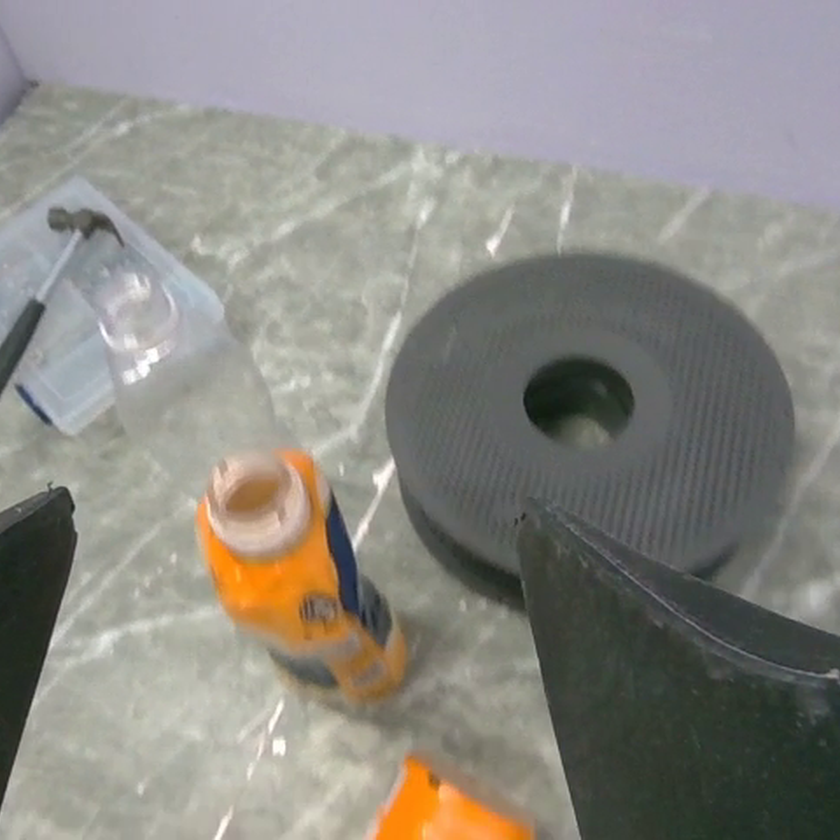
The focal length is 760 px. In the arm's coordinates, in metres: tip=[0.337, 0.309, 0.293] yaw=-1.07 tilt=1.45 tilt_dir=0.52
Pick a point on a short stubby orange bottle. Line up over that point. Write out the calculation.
Short stubby orange bottle: pixel (298, 595)
Spot straight below the gripper: (429, 755)
Error right in the picture ≈ -0.024 m
Error up in the picture ≈ 0.021 m
Picture right, in the arm's axes = (cos(yaw), sin(yaw)) = (cos(-1.07), sin(-1.07)) = (0.480, -0.877)
Picture up, in the arm's axes = (-sin(yaw), cos(yaw)) = (0.877, 0.480)
Move = error right · picture right + error up · picture up = -0.024 · (0.480, -0.877) + 0.021 · (0.877, 0.480) = (0.007, 0.031) m
New position = tip + move = (0.337, 0.309) + (0.007, 0.031) = (0.344, 0.340) m
Distance to move = √(0.007² + 0.031²) = 0.032 m
Lined up already (within 0.02 m)? 0.032 ≥ 0.02, so no
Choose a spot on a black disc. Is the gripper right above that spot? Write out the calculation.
Black disc: pixel (592, 392)
Spot straight below the gripper: (429, 755)
Error right in the picture ≈ 0.108 m
Error up in the picture ≈ 0.174 m
Picture right, in the arm's axes = (cos(yaw), sin(yaw)) = (cos(-1.07), sin(-1.07)) = (0.480, -0.877)
Picture up, in the arm's axes = (-sin(yaw), cos(yaw)) = (0.877, 0.480)
Move = error right · picture right + error up · picture up = 0.108 · (0.480, -0.877) + 0.174 · (0.877, 0.480) = (0.204, -0.011) m
New position = tip + move = (0.337, 0.309) + (0.204, -0.011) = (0.541, 0.298) m
Distance to move = √(0.204² + (-0.011)²) = 0.204 m
Lined up (within 0.02 m)? 0.204 ≥ 0.02, so no
